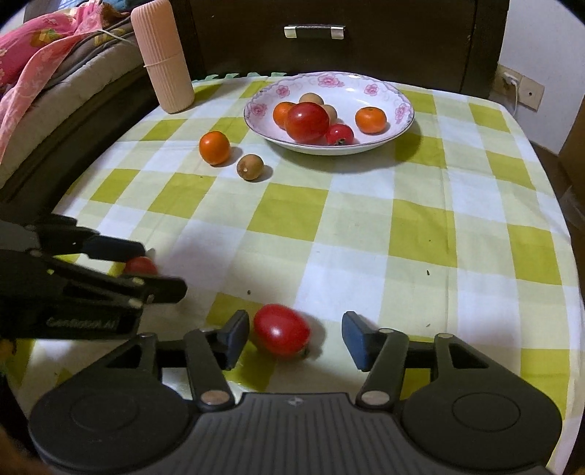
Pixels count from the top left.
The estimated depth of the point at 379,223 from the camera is 20 cm.
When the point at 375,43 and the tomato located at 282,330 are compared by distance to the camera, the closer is the tomato located at 282,330.
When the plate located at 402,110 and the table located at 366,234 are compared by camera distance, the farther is the plate.
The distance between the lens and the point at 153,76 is 29 cm.
